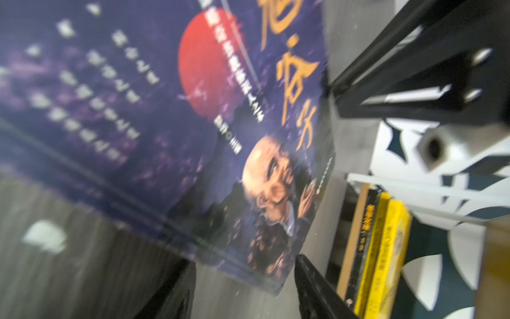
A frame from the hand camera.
The yellow book at (374, 245) would end up on which side, right or left, if the picture were turned through 180°?
1. right 2. left
Answer: 2
Suppose the picture is shown in a mirror. Does the yellow book at (374, 245) then appear on the left?
1. yes 2. no
Answer: 1
